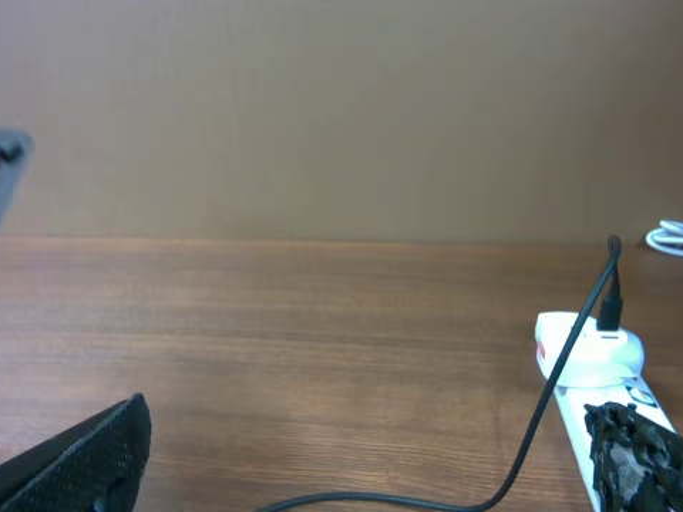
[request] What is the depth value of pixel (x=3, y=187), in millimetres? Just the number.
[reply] 277
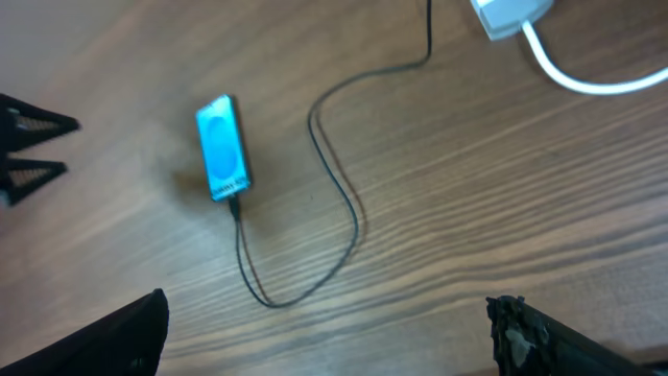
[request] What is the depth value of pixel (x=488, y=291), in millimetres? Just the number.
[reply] 330
